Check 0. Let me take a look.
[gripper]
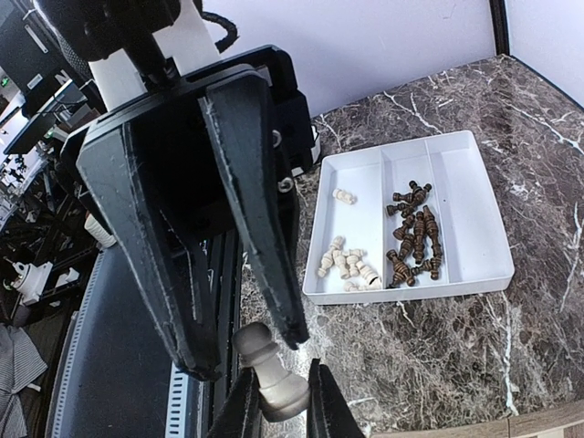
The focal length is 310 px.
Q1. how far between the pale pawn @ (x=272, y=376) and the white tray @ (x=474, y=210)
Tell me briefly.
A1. Approximately 42 cm.

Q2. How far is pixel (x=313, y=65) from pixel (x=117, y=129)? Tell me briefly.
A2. 68 cm

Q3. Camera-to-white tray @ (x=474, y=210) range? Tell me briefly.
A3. 39 cm, roughly.

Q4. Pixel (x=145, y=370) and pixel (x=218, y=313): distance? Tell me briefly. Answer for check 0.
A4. About 17 cm, straight-line.

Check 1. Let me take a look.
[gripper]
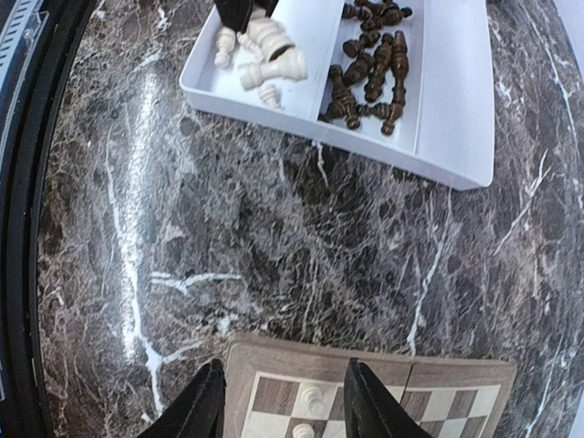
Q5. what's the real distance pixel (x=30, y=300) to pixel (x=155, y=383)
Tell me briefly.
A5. Estimated: 13 cm.

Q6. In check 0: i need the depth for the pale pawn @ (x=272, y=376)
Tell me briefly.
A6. 8 cm or so.

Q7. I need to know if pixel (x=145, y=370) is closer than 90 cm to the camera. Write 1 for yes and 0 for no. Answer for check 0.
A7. 1

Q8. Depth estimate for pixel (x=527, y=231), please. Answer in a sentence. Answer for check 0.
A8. I'd say 33 cm.

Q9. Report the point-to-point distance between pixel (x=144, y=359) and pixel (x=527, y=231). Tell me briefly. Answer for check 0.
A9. About 63 cm apart.

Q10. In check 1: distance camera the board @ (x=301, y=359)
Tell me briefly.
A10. Maybe 21 cm.

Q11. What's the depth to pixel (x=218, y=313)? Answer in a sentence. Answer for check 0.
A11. That's 48 cm.

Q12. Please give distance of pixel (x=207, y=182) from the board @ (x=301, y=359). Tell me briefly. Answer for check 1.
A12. Around 15 cm.

